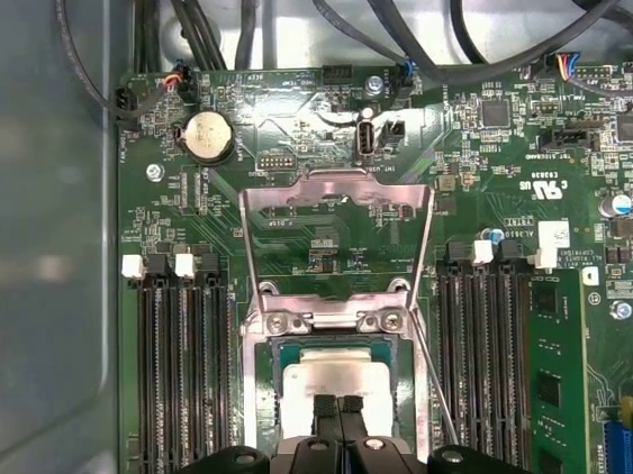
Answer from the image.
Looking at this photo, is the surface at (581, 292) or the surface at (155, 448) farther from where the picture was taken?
The surface at (155, 448)

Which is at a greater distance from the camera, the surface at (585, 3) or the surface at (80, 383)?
The surface at (585, 3)

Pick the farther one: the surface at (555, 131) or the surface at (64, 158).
The surface at (555, 131)

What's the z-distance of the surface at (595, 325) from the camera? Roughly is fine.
186 mm

